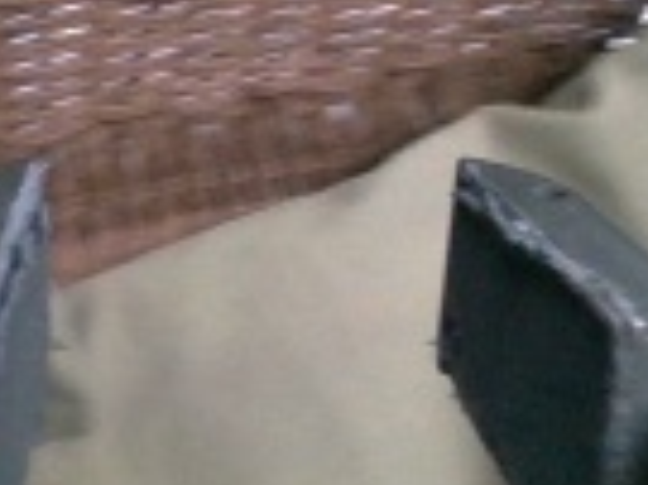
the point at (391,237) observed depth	28.6 cm
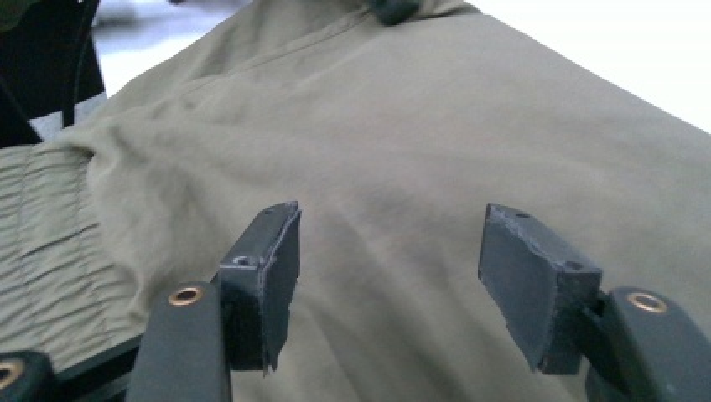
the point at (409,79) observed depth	20.6 cm
